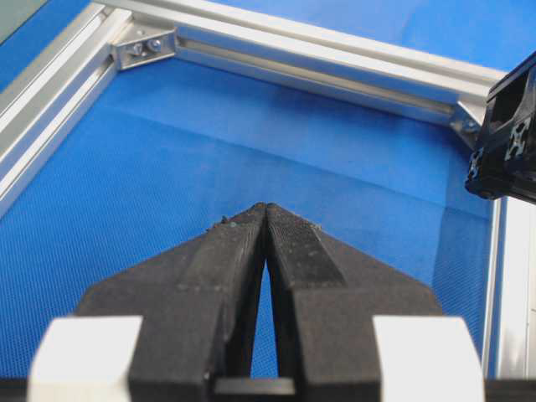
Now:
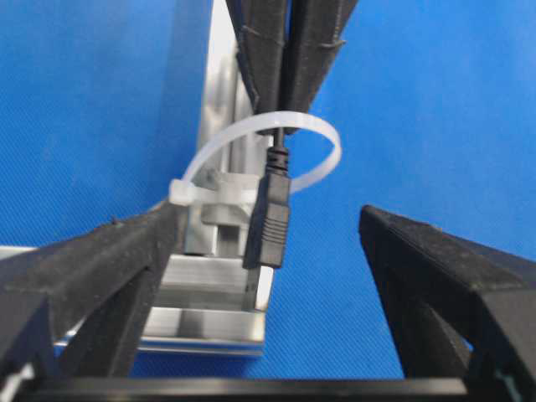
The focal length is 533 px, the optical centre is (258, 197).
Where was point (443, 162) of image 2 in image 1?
out of view
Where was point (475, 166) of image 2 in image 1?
out of view
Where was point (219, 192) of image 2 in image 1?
out of view
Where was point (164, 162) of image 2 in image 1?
out of view
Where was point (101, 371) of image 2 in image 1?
on the gripper
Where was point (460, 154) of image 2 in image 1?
out of view
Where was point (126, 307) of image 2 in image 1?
on the gripper
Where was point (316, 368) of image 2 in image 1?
out of view
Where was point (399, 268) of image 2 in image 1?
on the gripper
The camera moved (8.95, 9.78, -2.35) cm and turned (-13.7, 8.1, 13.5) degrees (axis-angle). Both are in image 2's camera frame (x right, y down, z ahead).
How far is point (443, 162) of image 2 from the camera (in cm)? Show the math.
Match in image 1: out of view, so can't triangulate
Estimated depth ≈ 23.3 cm
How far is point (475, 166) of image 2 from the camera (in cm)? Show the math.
Match in image 1: out of view, so can't triangulate
Estimated depth ≈ 23.3 cm
